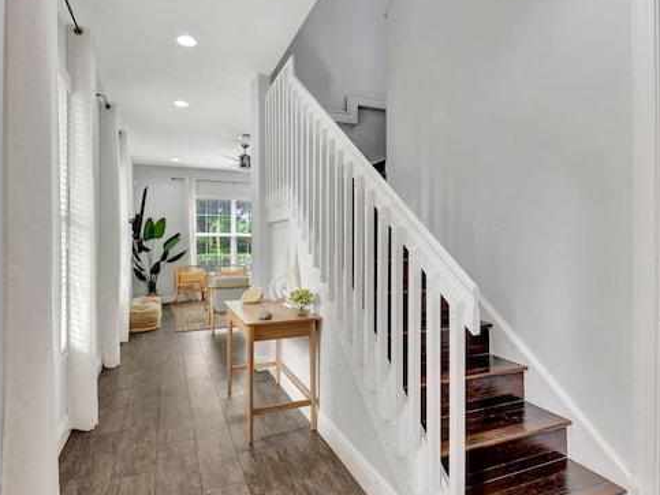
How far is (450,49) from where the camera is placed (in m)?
2.67

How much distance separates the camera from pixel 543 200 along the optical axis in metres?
2.03

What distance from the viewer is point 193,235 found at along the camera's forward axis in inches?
315

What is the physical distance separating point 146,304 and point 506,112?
5.18 metres

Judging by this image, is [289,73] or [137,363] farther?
[137,363]

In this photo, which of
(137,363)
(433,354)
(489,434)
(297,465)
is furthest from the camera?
(137,363)

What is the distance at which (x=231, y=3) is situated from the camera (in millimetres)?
2492

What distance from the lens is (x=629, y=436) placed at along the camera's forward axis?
1.63m

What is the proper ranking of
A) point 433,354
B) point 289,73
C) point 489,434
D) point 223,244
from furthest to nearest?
1. point 223,244
2. point 289,73
3. point 489,434
4. point 433,354

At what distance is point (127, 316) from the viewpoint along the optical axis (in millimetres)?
4822

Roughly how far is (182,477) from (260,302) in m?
1.23

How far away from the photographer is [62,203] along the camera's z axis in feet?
8.15

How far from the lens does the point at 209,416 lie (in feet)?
8.86

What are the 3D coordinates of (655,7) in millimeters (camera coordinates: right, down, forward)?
(1278, -943, 1556)

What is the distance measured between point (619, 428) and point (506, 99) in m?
1.73

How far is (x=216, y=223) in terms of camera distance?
8390mm

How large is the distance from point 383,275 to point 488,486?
38.6 inches

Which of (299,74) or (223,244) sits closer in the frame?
(299,74)

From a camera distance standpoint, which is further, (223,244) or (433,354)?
(223,244)

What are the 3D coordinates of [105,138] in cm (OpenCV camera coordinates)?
(-213, -103, 375)

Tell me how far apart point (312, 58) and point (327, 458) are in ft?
11.6

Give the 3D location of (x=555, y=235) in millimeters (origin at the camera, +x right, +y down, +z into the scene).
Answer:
(1122, -58, 1964)

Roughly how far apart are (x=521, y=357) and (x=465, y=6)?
2204 mm
